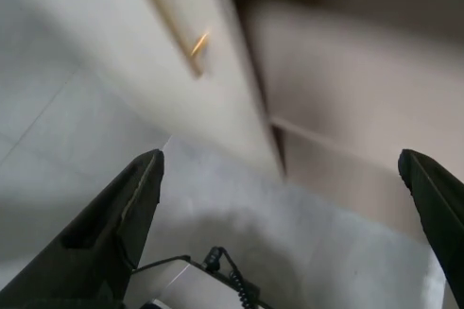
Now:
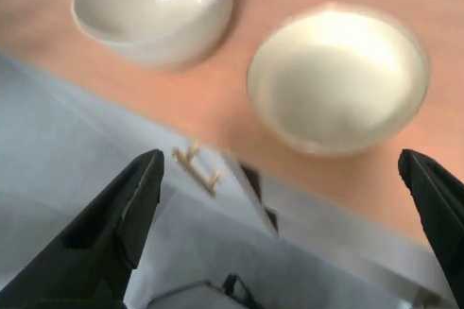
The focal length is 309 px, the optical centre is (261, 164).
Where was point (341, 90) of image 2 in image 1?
out of view
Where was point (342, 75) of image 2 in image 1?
out of view
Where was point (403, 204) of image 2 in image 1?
out of view
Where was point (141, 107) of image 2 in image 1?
out of view
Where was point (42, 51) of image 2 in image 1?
out of view
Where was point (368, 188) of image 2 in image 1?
out of view
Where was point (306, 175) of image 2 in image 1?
out of view
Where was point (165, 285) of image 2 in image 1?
[159, 241]
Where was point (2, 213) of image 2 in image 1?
out of view
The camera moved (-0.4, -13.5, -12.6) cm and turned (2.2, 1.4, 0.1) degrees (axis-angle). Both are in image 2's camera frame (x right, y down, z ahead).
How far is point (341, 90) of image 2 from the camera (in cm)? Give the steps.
In image 1: out of view, so can't triangulate
Depth ≈ 27.4 cm
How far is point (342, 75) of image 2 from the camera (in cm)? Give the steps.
In image 1: out of view, so can't triangulate
Depth ≈ 27.9 cm
